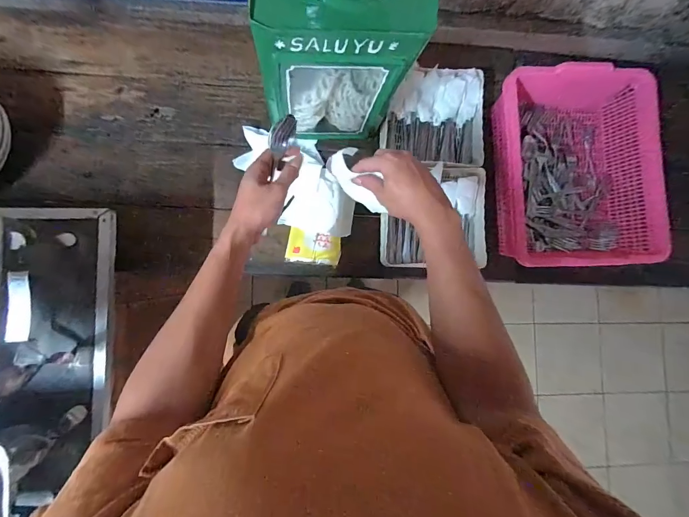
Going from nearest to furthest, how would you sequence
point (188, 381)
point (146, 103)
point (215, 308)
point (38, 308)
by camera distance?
point (188, 381)
point (215, 308)
point (38, 308)
point (146, 103)

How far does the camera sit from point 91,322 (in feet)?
1.973

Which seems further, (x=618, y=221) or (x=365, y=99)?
(x=618, y=221)

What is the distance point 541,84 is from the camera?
2.435 ft

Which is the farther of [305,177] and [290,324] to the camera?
[305,177]

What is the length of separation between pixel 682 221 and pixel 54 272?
172.5 cm

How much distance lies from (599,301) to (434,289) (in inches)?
59.01

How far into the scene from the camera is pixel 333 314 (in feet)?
1.352

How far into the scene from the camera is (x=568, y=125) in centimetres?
80.6

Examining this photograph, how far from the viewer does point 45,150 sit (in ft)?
2.246

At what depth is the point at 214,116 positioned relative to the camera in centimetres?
73.6

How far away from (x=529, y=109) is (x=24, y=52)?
106.6cm

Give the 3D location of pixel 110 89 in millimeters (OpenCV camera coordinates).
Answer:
(-499, -360, 714)

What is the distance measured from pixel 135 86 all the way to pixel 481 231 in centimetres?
80.4

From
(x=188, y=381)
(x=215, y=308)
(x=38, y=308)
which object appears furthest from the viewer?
(x=38, y=308)

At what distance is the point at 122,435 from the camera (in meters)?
0.316

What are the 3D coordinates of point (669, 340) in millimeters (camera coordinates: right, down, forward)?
(1392, 351, 1575)

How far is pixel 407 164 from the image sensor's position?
17.70 inches

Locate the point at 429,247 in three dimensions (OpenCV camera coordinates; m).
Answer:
(0.102, -0.014, 0.431)

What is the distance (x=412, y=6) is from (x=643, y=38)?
1738mm

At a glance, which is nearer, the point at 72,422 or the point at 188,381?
the point at 188,381

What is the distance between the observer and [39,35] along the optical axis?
0.684 m

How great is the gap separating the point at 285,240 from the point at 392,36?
1.384 ft
